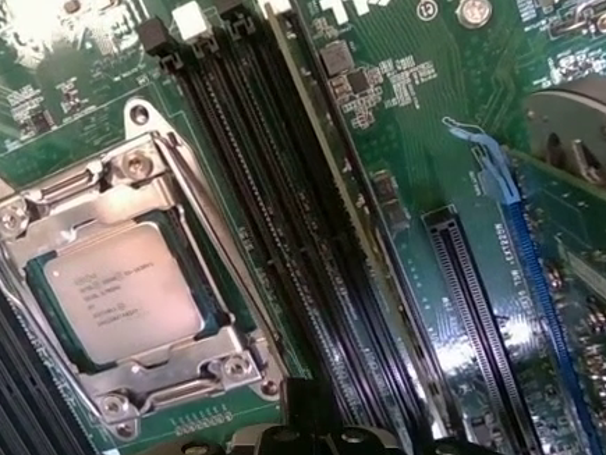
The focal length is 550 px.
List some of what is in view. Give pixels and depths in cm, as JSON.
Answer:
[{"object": "motherboard", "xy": [404, 68], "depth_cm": 14.6}]

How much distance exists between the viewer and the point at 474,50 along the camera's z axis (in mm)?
144

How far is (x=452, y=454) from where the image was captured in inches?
3.99

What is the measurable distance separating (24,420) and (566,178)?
0.189m

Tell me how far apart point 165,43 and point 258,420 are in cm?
12.2

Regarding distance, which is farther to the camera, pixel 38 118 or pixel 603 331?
pixel 38 118

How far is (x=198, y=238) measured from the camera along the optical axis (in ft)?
0.525

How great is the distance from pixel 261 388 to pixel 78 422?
72 mm

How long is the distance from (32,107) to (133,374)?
89 millimetres

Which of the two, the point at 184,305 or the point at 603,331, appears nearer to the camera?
the point at 603,331

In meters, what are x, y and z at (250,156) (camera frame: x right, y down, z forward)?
(-0.015, -0.020, 0.153)

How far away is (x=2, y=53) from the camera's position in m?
0.154

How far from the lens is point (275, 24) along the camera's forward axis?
0.374 feet

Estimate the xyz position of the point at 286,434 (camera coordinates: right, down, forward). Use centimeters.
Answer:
(-0.3, 4.1, 10.7)

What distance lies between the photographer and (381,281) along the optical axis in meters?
0.131

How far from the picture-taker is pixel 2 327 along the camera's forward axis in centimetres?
17.8

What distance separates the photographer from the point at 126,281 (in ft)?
0.533

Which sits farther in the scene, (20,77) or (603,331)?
(20,77)
